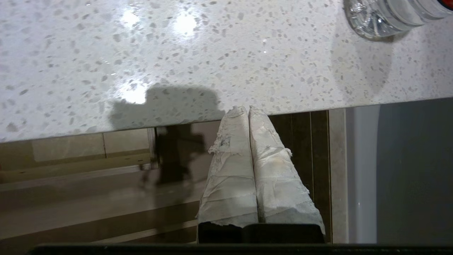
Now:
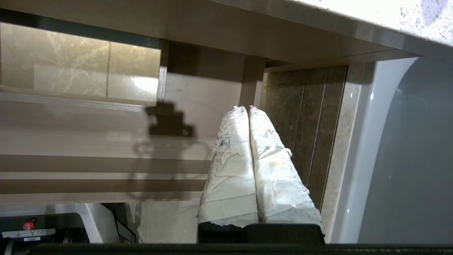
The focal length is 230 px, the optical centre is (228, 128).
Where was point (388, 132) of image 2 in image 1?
[382, 146]
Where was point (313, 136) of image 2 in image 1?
[310, 161]
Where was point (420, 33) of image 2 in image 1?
[372, 101]
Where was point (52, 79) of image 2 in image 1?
[51, 147]
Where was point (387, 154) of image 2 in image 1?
[387, 168]
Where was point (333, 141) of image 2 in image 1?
[329, 167]
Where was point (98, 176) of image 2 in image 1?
[107, 242]
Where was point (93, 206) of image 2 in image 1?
out of view
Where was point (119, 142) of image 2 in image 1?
[123, 200]
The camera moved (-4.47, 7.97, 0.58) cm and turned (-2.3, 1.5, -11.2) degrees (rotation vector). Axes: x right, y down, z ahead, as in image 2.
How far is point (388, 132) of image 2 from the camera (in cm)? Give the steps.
In image 1: (382, 146)
Lens distortion: small
Without the rotation = (382, 146) rotated by (2.3, -1.5, 11.2) degrees = (367, 165)
Parallax in y = 165 - 132 = 33 px
Pixels from centre = 165 - 128 = 37 px
Depth = (focal length * move down - pixels from centre * move ahead) / parallax = (230 * 7.97 - 37 * 0.58) / 33 = (1833.1 - 21.46) / 33 = 1811.64 / 33 = 54.9 cm
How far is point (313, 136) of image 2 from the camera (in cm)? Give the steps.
In image 1: (310, 161)
Lens distortion: small
Without the rotation = (310, 161) rotated by (2.3, -1.5, 11.2) degrees = (296, 166)
Parallax in y = 166 - 136 = 30 px
Pixels from centre = 166 - 128 = 38 px
Depth = (focal length * move down - pixels from centre * move ahead) / parallax = (230 * 7.97 - 38 * 0.58) / 30 = (1833.1 - 22.04) / 30 = 1811.06 / 30 = 60.4 cm
